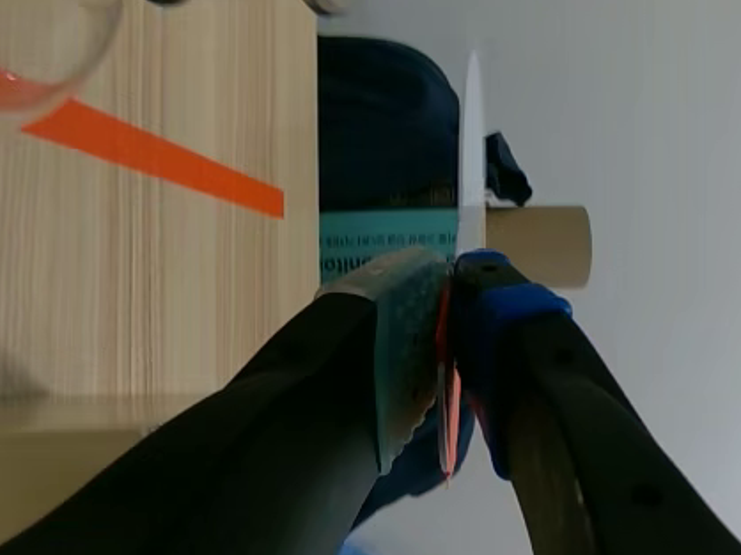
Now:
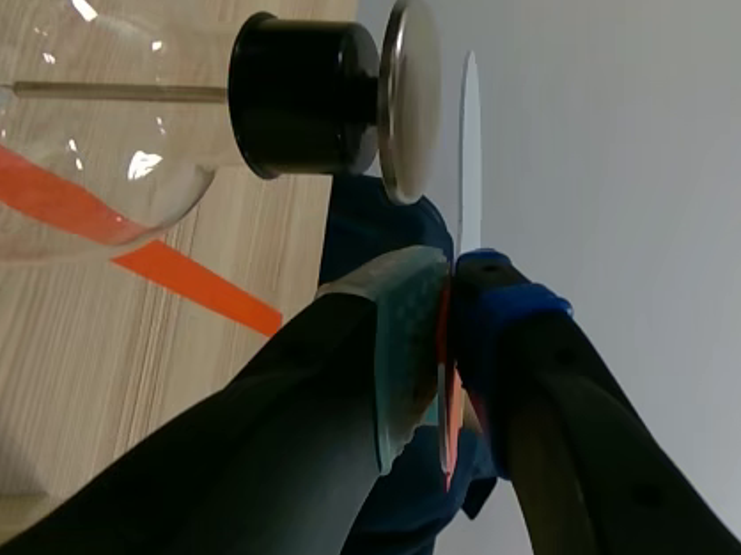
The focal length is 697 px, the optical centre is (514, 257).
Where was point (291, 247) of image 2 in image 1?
[280, 120]
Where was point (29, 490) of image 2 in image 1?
[27, 390]
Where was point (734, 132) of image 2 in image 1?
out of view
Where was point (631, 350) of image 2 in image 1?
[657, 197]
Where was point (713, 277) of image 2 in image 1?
[737, 113]
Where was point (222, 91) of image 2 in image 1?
out of view
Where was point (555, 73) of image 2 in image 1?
out of view
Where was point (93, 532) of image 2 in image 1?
on the gripper
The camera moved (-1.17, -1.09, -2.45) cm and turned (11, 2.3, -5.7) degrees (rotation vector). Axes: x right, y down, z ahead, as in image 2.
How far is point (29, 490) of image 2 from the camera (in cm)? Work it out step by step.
Same point in image 1: (27, 390)
Lens distortion: too large to triangulate
Depth ≈ 24.3 cm
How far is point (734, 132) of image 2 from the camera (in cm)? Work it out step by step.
Same point in image 1: out of view, so can't triangulate
Depth ≈ 86.9 cm
